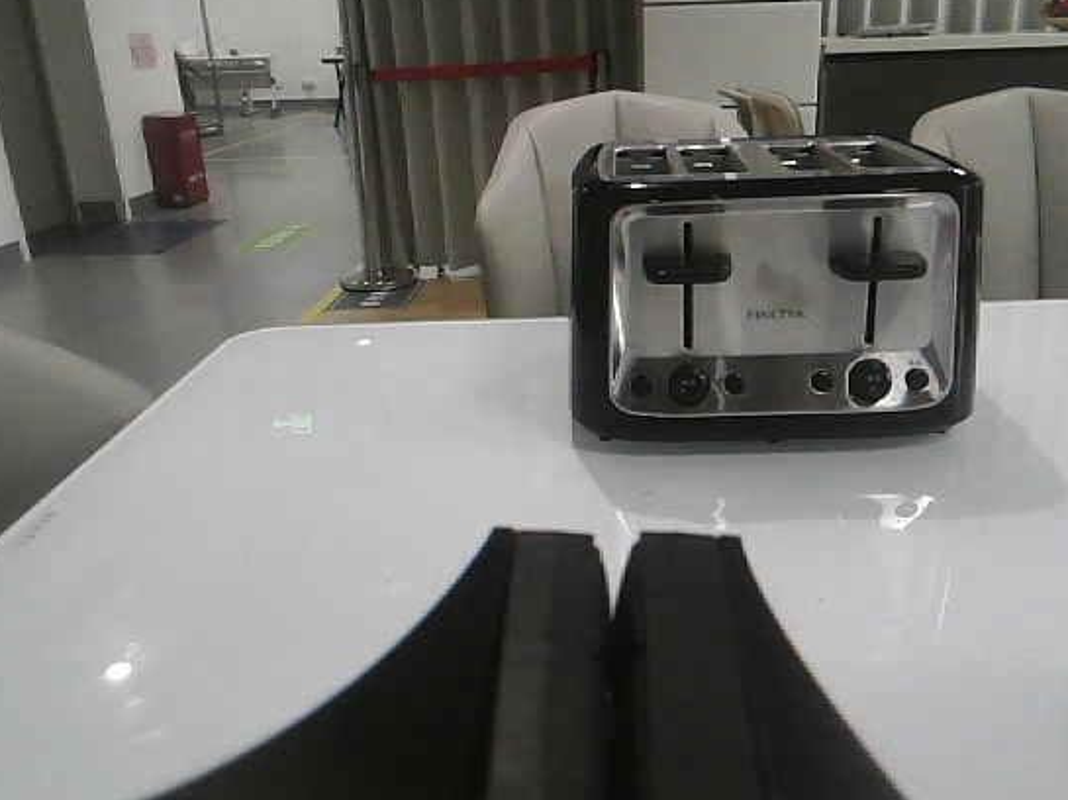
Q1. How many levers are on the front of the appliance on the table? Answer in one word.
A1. Two

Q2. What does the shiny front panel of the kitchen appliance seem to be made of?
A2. Brushed metal

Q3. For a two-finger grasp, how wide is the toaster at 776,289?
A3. Best guess: 25.2 centimeters.

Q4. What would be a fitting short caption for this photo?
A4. Toaster on a glossy white table

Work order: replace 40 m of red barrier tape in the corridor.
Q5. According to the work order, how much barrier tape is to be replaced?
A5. 40 m

